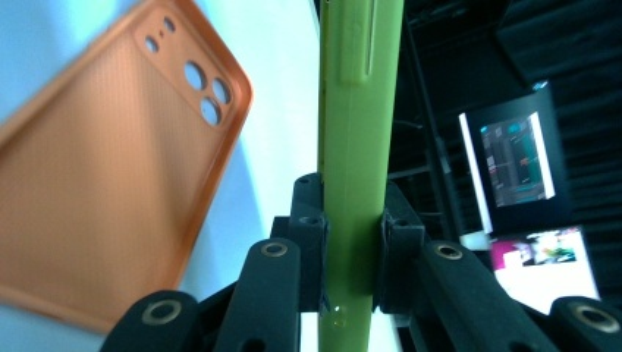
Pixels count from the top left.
Looking through the camera, pixel (445, 128) is about 1461 mm away.
The range from the camera to pixel (525, 266) is 1354 mm.
Along the camera's viewing axis, pixel (349, 145) is 74 mm out.
